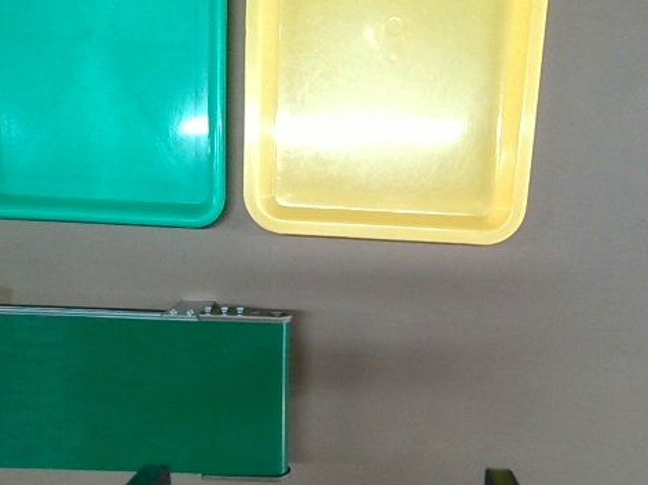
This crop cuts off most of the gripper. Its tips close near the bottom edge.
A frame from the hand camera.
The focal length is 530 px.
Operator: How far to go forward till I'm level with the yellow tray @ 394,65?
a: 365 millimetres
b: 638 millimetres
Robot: a
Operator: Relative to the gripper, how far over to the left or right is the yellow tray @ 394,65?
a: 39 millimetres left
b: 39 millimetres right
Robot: b
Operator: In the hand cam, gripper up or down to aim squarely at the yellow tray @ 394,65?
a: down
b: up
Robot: b
